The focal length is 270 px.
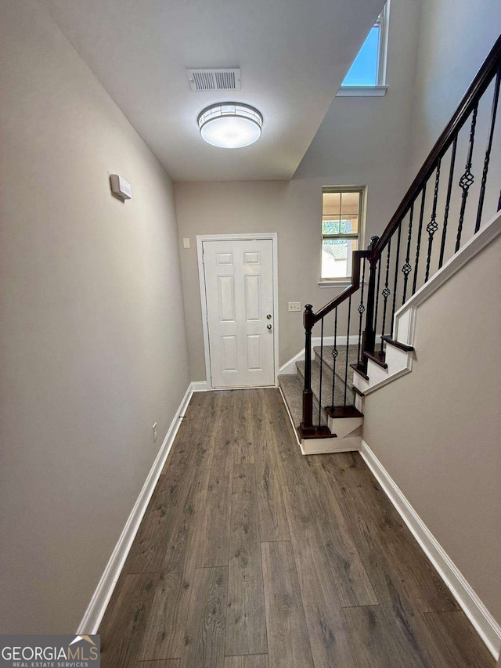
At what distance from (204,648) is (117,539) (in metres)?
0.66

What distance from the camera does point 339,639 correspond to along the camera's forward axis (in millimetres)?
1131

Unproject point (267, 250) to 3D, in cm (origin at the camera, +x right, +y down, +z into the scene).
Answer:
(21, -104, 333)

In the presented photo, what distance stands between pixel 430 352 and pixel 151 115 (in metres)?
2.30

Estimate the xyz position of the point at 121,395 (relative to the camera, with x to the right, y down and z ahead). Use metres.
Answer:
(-0.77, 0.37, 1.60)

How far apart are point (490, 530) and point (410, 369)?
0.79m

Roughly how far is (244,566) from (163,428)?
50.7 inches

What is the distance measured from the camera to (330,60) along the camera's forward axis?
1.40 m

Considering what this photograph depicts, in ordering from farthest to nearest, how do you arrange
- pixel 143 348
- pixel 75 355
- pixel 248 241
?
pixel 248 241 > pixel 143 348 > pixel 75 355

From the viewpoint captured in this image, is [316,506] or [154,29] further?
[316,506]

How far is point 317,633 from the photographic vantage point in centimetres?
115

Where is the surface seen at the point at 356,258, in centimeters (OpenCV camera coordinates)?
(87, -62, 219)

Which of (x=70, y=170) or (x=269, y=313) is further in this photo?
(x=269, y=313)

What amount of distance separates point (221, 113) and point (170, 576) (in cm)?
271

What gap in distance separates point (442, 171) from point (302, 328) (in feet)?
7.22

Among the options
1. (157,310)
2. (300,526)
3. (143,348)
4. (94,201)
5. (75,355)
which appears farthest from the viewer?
(157,310)

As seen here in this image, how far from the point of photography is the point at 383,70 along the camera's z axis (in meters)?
3.04

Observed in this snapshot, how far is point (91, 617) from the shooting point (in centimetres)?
117

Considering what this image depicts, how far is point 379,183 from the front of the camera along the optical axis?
10.5 ft

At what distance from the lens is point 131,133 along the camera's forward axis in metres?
1.87

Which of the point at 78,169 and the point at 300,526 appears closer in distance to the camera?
the point at 78,169

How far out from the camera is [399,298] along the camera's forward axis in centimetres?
341

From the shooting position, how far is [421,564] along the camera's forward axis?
4.61ft
